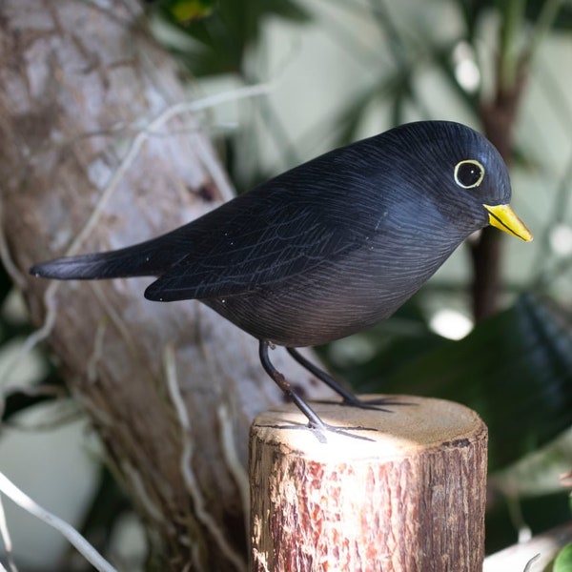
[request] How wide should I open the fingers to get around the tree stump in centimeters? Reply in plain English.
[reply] The tree stump measures 7.8 centimetres across.
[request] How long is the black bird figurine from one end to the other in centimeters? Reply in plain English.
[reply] In the real world, the longest dimension of the black bird figurine is about 16.0 centimetres.
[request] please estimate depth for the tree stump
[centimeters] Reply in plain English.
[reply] The tree stump is at a depth of 38.6 centimetres.
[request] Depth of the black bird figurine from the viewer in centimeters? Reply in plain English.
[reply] The black bird figurine appears at a camera distance of 38.8 centimetres.
